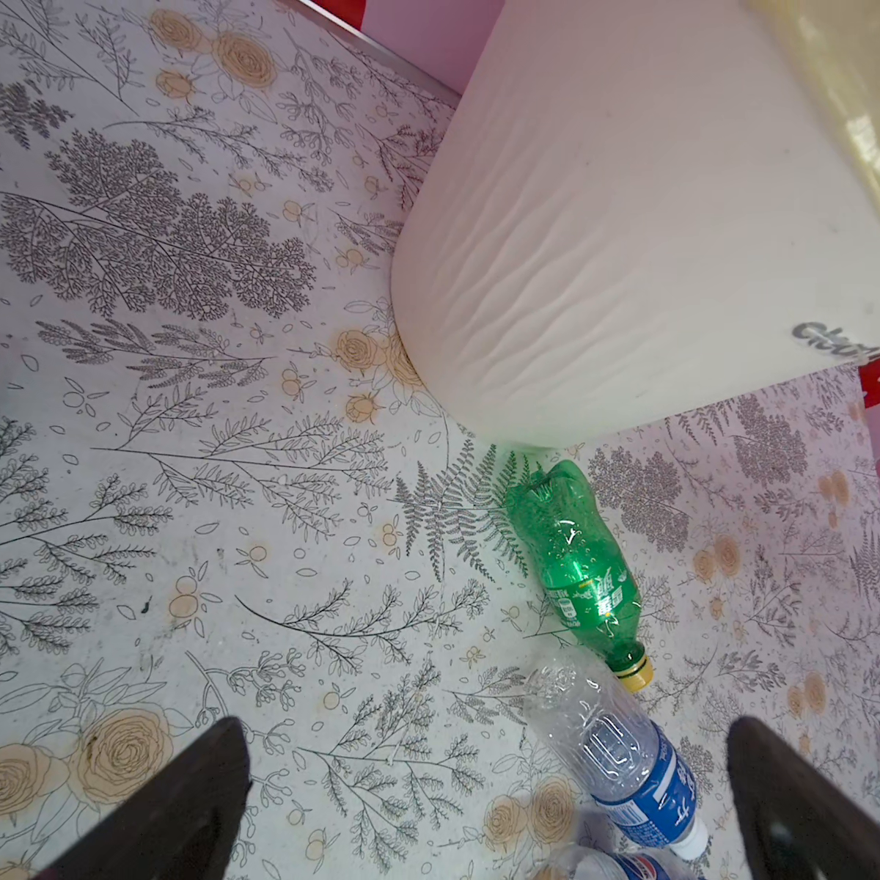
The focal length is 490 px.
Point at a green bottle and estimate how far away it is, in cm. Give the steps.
Position in the image: (578, 560)
Opposite edges: (536, 474), (636, 690)
Size in pixels = √((636 - 536)² + (690 - 474)²) = 238 px
Actual size ≈ 16.3 cm
Depth = focal length × actual size / size in pixels = 490 × 16.3 / 238 = 33.6 cm
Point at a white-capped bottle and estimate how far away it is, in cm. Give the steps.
Position in the image: (588, 719)
Opposite edges: (586, 788), (658, 727)
Size in pixels = √((658 - 586)² + (788 - 727)²) = 94 px
Actual size ≈ 6.0 cm
Depth = focal length × actual size / size in pixels = 490 × 6.0 / 94 = 31.3 cm
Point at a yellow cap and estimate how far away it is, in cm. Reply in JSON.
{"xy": [637, 676], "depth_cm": 35.6}
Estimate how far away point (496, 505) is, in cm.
37.1
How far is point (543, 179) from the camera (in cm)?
20.4
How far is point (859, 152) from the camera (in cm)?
13.2
